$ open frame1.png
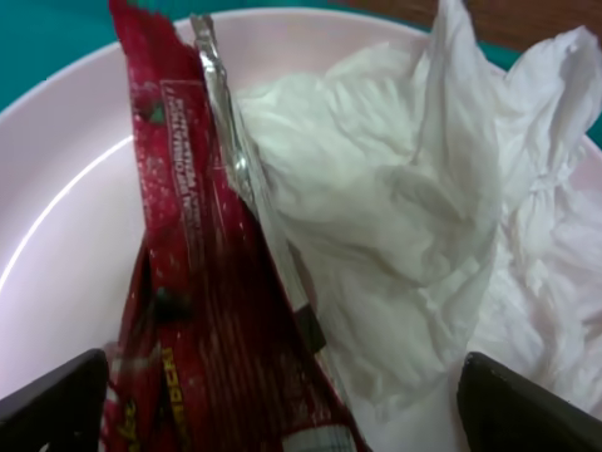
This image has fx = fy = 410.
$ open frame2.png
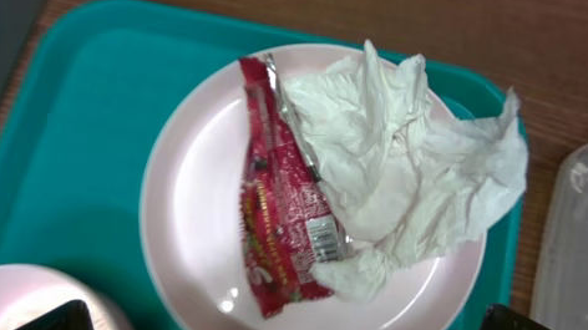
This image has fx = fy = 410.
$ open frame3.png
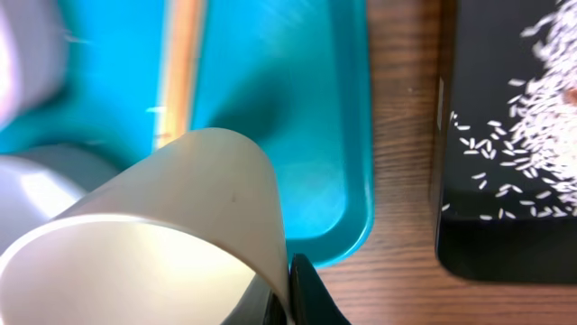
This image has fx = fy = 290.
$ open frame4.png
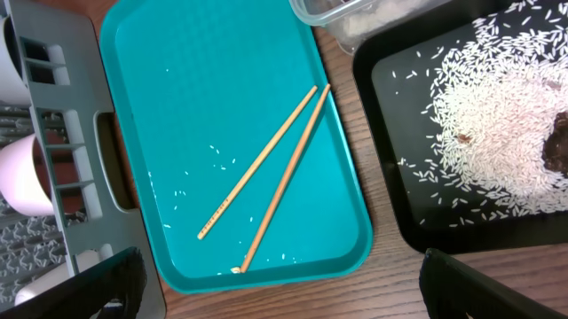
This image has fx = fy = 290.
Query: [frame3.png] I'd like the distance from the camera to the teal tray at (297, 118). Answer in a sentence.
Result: The camera is 16.9 centimetres from the teal tray at (297, 118).
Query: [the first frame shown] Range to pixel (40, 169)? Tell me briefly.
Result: Around 10.0 centimetres.
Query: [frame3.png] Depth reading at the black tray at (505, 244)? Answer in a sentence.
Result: That's 16.7 centimetres.
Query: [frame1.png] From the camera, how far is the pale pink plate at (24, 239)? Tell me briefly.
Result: Around 10.0 centimetres.
